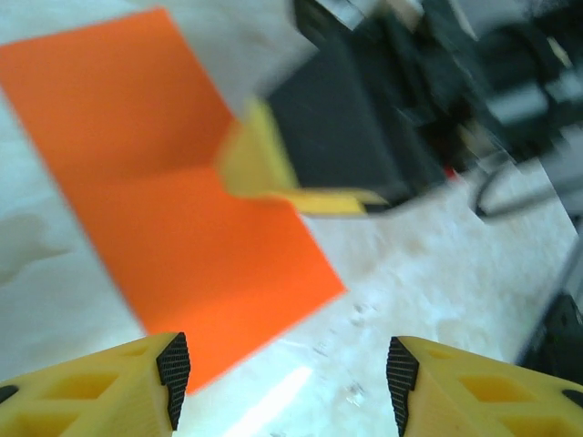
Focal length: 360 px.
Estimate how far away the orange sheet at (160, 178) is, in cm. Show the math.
Real span ≈ 21.0 cm
Opposite edges: (67, 33), (265, 341)
Span in pixels = √((265 - 67)² + (341 - 33)²) = 366 px
Depth = focal length · real span / span in pixels = 360 · 21.0 / 366 = 20.7 cm
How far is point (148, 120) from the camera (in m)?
0.21
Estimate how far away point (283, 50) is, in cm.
28.9
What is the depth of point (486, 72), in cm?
13.6
